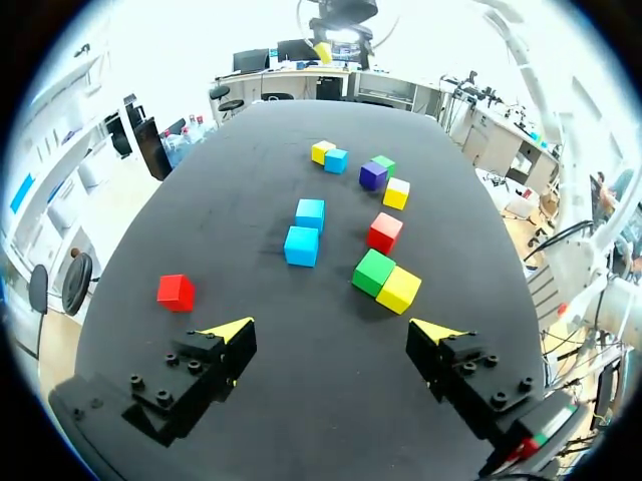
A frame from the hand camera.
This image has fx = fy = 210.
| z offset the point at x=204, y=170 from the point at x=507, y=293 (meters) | 0.133 |
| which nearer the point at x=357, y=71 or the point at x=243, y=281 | point at x=243, y=281 |
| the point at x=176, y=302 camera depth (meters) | 0.163 |
